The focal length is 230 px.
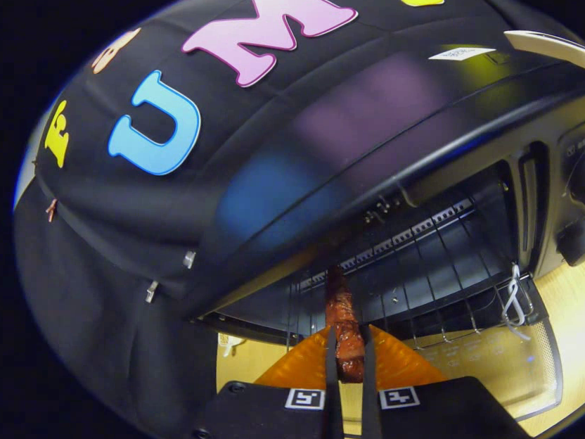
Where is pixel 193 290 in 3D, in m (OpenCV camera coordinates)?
(-0.094, 0.070, 0.188)

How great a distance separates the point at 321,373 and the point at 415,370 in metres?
0.042

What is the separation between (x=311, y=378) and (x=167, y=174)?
717 millimetres

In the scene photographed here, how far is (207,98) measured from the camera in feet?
1.554

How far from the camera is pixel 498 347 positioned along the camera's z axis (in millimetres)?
104

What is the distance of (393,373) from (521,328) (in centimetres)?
15.0

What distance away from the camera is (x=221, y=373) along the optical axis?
0.457m

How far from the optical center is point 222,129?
21.15 inches

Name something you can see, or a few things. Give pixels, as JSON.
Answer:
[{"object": "wire rack", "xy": [425, 282]}, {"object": "toaster oven", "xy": [382, 149]}]

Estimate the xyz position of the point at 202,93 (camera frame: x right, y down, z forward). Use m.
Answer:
(-0.250, -0.358, 0.461)

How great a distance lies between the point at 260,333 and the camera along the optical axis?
208mm

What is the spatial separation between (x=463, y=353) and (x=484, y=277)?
0.282 ft

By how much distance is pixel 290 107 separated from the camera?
1.617 ft

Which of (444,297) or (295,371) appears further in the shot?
(444,297)

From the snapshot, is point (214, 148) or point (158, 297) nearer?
point (214, 148)

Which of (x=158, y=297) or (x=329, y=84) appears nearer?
(x=329, y=84)

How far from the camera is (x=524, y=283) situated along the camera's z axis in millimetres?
108

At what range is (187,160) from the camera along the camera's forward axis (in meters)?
0.594
